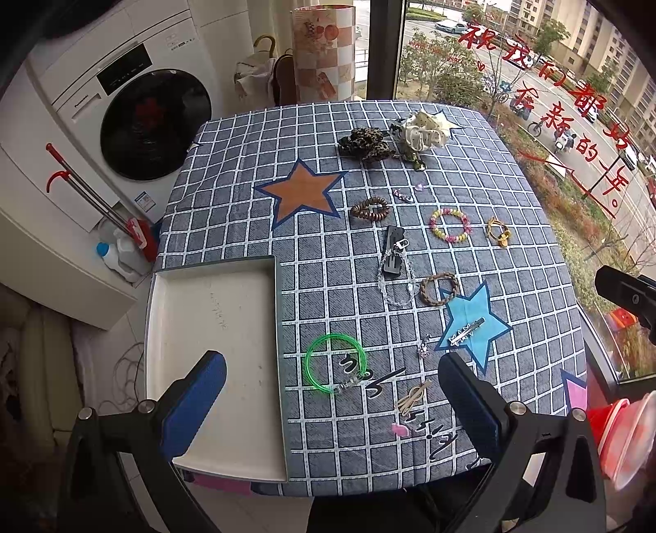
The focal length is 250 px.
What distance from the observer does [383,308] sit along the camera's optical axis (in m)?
0.33

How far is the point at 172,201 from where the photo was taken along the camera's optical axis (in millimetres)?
427

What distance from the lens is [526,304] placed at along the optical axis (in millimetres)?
324

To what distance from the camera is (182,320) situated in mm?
335

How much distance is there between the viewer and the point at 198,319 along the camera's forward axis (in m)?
0.33

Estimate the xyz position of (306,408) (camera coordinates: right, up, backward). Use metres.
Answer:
(-0.031, -0.163, -0.292)

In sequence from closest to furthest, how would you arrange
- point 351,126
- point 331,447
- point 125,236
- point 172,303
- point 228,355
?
point 331,447, point 228,355, point 172,303, point 351,126, point 125,236

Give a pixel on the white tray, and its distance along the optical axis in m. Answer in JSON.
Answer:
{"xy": [212, 311], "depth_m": 0.337}

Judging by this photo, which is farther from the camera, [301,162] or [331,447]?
[301,162]

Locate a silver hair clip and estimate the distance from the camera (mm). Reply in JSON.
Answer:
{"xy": [467, 331], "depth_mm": 310}

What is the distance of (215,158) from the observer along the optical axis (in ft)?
1.53

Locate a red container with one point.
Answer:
(622, 438)

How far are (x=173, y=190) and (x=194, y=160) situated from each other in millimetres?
87

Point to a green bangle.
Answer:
[333,363]

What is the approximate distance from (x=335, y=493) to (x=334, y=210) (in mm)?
417

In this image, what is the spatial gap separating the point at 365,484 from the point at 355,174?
19.11 inches

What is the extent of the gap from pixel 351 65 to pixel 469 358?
83.4 centimetres

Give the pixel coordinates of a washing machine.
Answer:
[135,122]

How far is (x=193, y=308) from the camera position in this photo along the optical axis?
341 millimetres

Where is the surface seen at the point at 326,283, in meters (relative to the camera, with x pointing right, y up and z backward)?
(-0.005, -0.004, -0.351)

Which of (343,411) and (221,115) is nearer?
(343,411)

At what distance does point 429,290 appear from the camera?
0.34 metres
